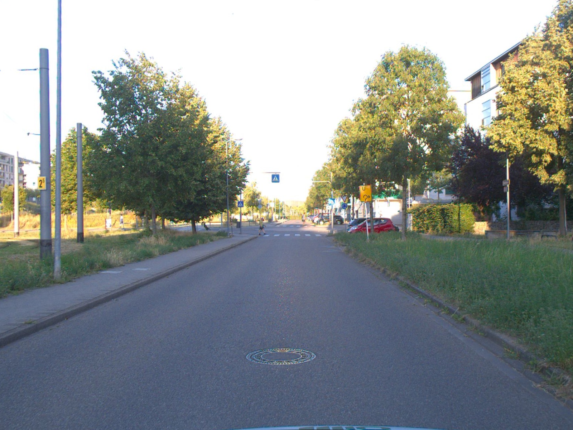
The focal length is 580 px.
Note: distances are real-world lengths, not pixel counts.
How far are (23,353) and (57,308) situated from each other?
293cm

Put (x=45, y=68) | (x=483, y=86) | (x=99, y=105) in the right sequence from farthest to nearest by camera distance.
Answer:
(x=483, y=86) → (x=99, y=105) → (x=45, y=68)

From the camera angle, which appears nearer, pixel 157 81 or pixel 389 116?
pixel 389 116

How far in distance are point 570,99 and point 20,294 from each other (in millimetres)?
23940

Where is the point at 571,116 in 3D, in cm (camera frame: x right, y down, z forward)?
(1269, -420, 2521)

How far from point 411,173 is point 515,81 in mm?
6919

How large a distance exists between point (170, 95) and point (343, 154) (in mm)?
13860

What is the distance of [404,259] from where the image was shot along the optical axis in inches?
562

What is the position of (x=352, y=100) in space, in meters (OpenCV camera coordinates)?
(3.07, -5.09, 26.84)

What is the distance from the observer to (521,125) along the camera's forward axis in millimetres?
27337

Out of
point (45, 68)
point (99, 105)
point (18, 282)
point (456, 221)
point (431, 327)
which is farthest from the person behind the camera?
point (456, 221)

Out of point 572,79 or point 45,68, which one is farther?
point 572,79

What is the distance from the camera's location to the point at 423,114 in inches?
943

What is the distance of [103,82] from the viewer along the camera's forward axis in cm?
2766

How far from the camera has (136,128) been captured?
25.7m

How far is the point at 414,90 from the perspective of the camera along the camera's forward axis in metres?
24.2

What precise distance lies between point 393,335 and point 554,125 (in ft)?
69.0

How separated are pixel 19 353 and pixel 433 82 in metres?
20.9

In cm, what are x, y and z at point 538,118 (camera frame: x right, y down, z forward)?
(1275, -465, 2872)

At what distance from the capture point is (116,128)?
28364 millimetres

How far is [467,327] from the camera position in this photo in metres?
7.97

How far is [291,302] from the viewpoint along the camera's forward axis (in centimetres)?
1057

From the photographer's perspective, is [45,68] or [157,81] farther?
[157,81]
